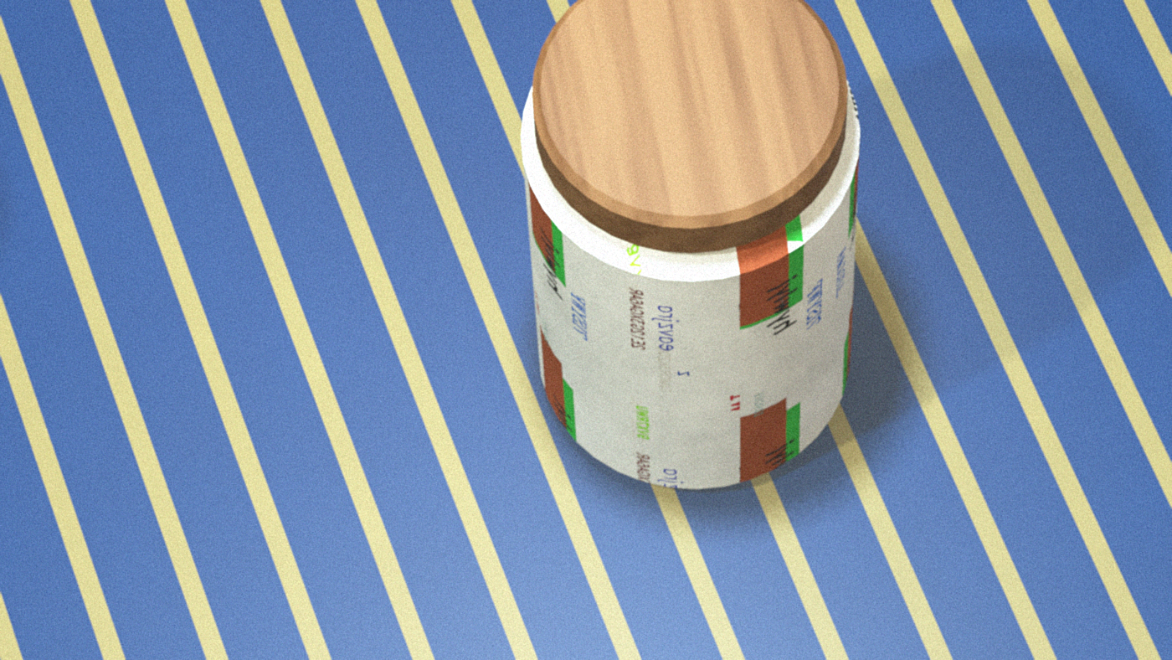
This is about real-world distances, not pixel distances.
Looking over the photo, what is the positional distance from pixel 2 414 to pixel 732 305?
0.205 metres

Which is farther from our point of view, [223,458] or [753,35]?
[223,458]

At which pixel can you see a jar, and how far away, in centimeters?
(692, 232), 101.8 centimeters

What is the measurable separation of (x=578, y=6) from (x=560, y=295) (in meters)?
0.070

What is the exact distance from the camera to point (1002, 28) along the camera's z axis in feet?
3.901

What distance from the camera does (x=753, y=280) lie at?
1036mm

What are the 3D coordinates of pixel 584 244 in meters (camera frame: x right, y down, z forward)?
(0.000, -0.019, 1.036)

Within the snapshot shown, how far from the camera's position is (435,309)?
1.154 m

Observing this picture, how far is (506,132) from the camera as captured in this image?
1178 mm

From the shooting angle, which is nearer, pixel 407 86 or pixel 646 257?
pixel 646 257

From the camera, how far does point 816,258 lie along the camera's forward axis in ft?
3.436

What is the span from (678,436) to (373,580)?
8.4 cm

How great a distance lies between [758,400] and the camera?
1.087m

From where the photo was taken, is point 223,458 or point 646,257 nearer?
point 646,257

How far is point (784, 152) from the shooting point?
102.3 centimetres

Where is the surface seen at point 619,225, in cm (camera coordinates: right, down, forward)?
(0.8, -2.3, 102.4)

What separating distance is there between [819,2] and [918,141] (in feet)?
0.160

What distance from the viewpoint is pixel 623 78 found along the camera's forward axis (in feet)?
3.392
